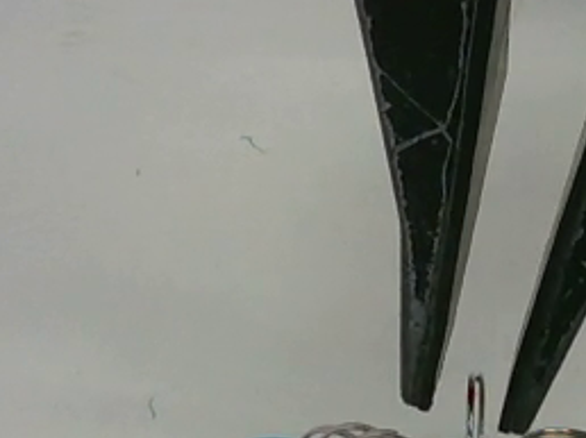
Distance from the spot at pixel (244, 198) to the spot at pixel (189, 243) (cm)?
3.2

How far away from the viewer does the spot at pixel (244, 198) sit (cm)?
42.5

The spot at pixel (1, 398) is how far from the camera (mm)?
409

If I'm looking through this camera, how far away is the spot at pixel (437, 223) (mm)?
127

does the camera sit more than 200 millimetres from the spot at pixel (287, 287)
Yes

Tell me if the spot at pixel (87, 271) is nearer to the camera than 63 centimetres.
Yes

